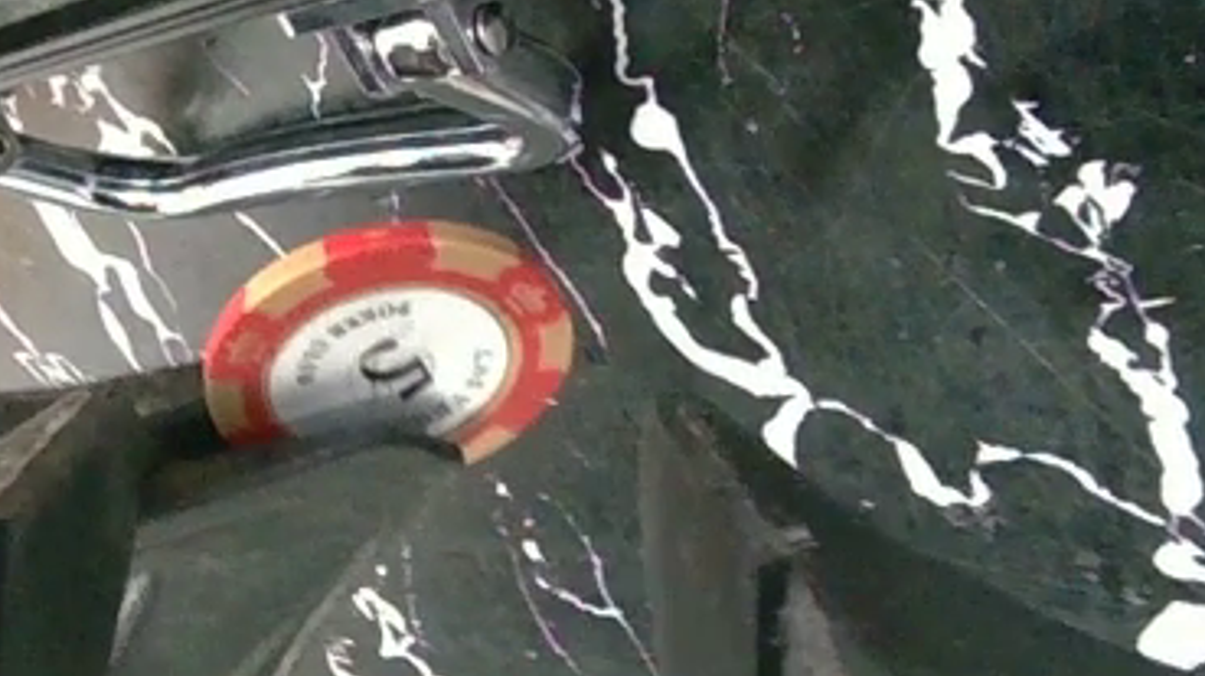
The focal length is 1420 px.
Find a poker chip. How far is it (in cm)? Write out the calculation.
Position in the image: (400, 324)
Endpoints: (216, 322), (574, 352)
Span in pixels = √((574 − 216)² + (352 − 322)²) = 359 px
Real span ≈ 3.7 cm
Distance = focal length × real span ÷ span in pixels = 1420 × 3.7 ÷ 359 = 14.6 cm
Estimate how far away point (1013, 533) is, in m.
0.18
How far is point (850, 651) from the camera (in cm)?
7.7
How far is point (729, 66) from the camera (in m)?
0.17
